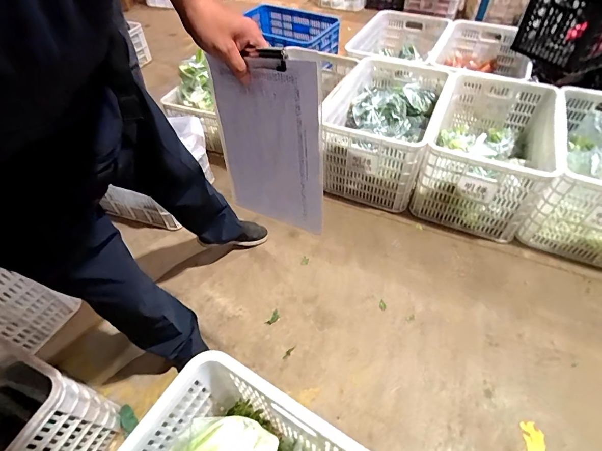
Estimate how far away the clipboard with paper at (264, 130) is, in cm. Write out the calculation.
Endpoints: (268, 49), (278, 220)
True span: about 29.1 cm
Span in pixels = sqrt((278 - 268)^2 + (220 - 49)^2) = 171 px
Focal length: about 340 px
Distance from the camera = focal length * true span / span in pixels = 340 * 29.1 / 171 = 57.9 cm
